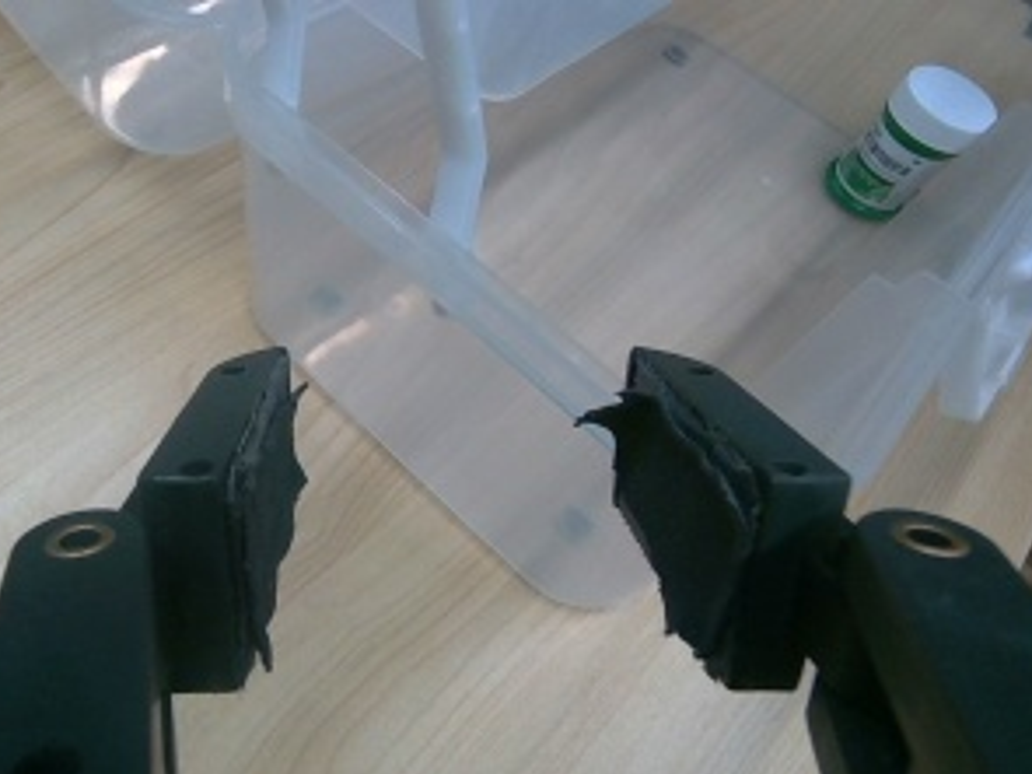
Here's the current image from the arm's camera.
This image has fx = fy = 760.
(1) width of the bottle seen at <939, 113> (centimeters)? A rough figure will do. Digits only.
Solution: 3
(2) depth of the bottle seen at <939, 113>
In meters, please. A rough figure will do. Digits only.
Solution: 0.31
